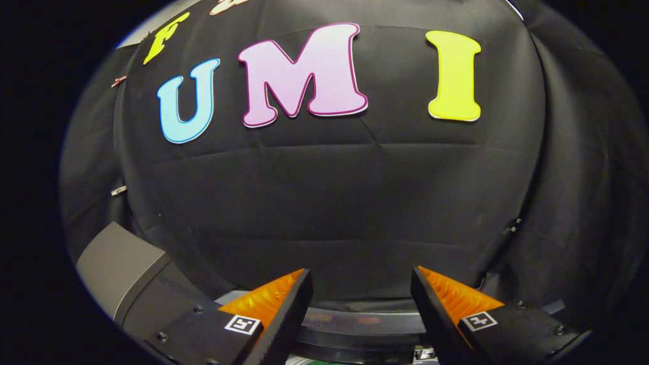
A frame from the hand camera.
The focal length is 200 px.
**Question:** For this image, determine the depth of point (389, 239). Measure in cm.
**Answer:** 56.8 centimetres

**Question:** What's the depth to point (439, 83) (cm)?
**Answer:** 38.6 centimetres

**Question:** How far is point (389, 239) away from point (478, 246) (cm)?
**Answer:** 35.1 centimetres

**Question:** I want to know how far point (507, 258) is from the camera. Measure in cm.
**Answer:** 44.1 centimetres

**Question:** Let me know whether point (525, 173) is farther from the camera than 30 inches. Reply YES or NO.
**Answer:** NO

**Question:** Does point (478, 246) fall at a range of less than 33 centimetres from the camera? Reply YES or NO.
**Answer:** NO

